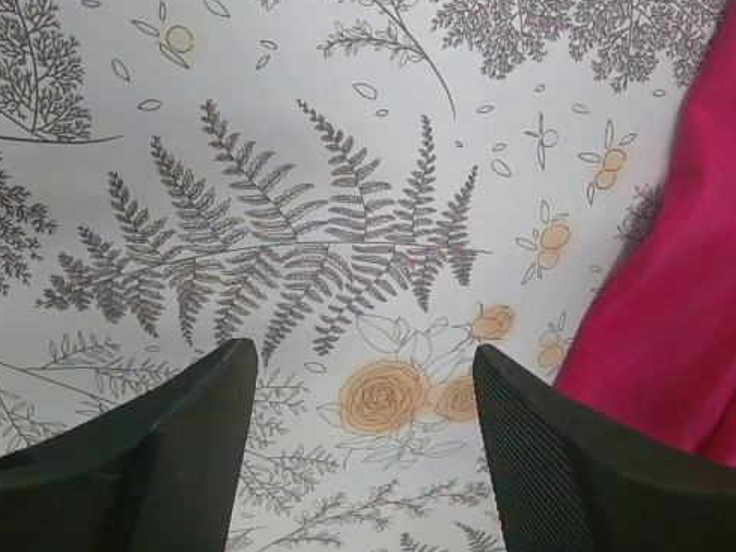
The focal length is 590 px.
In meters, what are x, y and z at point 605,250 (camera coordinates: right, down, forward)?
(0.100, -0.011, 0.249)

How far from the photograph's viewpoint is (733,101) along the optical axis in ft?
0.732

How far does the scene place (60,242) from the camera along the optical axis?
0.190m

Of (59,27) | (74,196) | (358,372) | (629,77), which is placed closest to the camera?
(59,27)

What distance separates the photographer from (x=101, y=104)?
17.4 cm

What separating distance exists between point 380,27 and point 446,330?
0.397ft

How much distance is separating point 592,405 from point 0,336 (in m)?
0.253

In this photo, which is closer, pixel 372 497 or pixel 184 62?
pixel 184 62

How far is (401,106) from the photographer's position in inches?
7.80

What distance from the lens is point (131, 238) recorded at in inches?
7.67

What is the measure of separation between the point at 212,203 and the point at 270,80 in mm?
44

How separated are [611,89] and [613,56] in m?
0.012

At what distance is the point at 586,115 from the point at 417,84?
0.067 meters

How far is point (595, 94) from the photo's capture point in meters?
0.214

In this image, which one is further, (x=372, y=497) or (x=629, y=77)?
(x=372, y=497)

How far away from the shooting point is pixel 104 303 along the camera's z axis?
0.665ft

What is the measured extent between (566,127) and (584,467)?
0.170 meters

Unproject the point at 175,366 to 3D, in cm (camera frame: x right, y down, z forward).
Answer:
(-7.3, 3.4, 22.1)

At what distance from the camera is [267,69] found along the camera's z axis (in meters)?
0.182

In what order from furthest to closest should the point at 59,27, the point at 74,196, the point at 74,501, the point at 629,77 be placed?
the point at 629,77
the point at 74,196
the point at 59,27
the point at 74,501

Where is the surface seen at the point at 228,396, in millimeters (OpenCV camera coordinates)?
(-30, 25, 124)

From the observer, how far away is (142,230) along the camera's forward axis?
195 mm

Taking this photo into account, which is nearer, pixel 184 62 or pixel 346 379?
pixel 184 62
